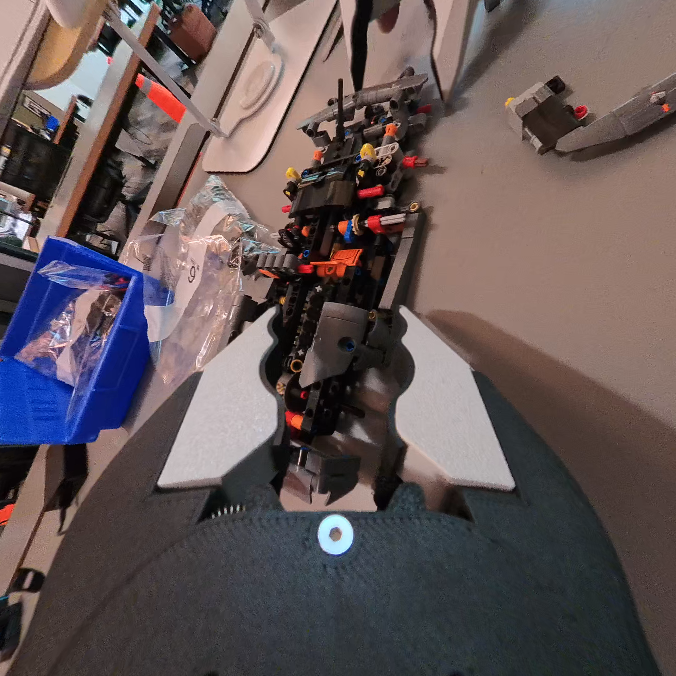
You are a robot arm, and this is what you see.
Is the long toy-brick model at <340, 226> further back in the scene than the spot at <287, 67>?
No
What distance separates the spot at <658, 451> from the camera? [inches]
That's 4.0in.
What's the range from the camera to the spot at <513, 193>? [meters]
It's roughly 0.154m from the lens.
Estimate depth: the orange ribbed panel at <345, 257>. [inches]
Depth: 6.9in.
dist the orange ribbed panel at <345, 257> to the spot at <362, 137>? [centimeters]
Approximately 9.1cm.
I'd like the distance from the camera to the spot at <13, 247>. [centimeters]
The camera is 49.6cm from the spot at <13, 247>.
